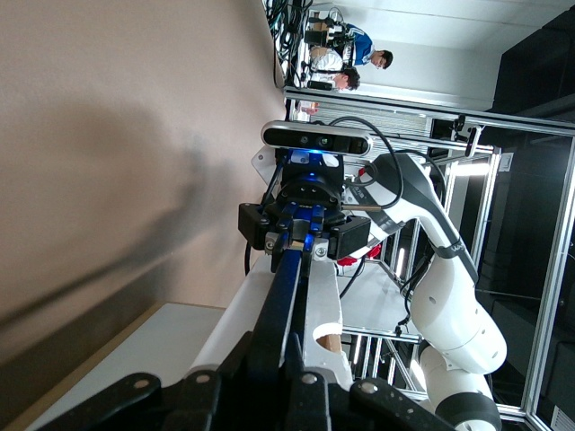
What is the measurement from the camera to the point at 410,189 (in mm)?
489

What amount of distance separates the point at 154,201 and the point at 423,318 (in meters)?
0.453

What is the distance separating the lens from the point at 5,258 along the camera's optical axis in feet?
0.629

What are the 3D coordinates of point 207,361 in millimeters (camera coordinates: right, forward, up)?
(-36, 148, -61)

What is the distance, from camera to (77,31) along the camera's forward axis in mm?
222

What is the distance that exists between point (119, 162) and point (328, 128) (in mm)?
186

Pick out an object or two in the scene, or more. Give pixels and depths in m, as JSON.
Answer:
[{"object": "handle", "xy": [286, 287], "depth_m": 0.175}]

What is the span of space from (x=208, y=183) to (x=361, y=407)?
48.1cm

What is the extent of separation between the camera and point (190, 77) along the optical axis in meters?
0.419

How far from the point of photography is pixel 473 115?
1285 mm

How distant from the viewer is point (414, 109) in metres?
1.325

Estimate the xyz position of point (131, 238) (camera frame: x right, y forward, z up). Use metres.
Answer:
(-0.151, 0.329, -0.018)

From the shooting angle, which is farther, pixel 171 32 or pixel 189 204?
pixel 189 204

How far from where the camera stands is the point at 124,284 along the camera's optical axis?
327mm

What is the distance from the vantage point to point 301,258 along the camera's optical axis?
0.232 metres

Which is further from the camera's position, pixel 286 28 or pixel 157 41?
pixel 286 28

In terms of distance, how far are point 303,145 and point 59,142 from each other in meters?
0.193

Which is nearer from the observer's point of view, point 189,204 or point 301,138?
point 301,138
